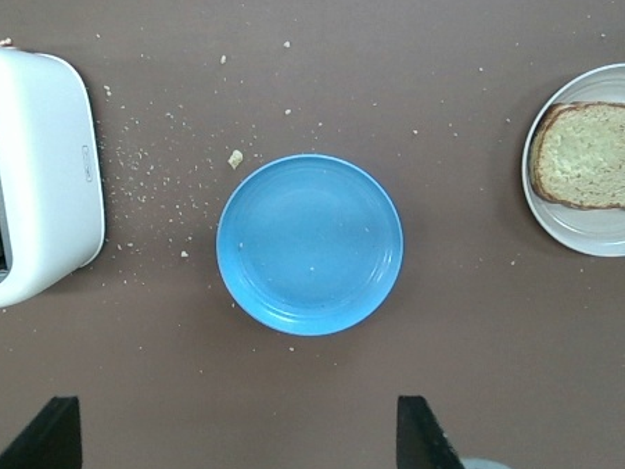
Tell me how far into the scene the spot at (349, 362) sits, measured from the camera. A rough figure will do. 631 mm
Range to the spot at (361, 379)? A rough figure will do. 635 mm
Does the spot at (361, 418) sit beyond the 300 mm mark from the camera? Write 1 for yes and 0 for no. 1
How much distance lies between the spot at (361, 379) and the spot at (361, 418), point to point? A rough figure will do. 49 mm
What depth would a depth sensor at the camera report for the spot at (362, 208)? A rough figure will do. 582 mm
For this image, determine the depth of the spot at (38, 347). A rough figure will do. 618 mm
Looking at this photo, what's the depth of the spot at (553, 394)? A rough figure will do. 644 mm
